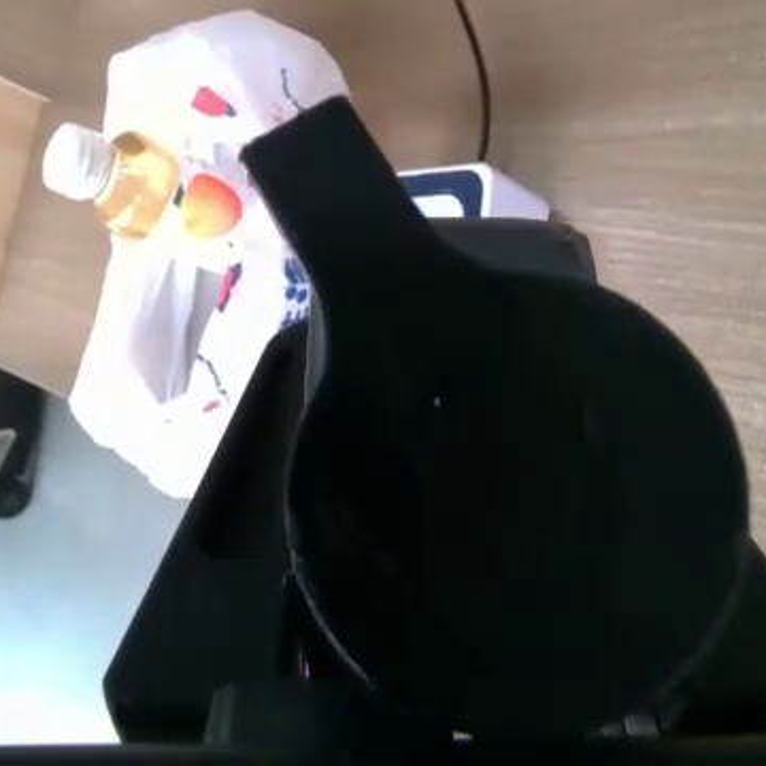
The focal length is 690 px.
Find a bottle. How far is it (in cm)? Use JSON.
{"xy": [118, 173], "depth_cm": 40.2}
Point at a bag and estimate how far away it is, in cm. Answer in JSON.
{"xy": [241, 277], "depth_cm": 40.9}
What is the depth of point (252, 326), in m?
0.419
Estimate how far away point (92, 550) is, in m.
1.933
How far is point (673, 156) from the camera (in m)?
0.349
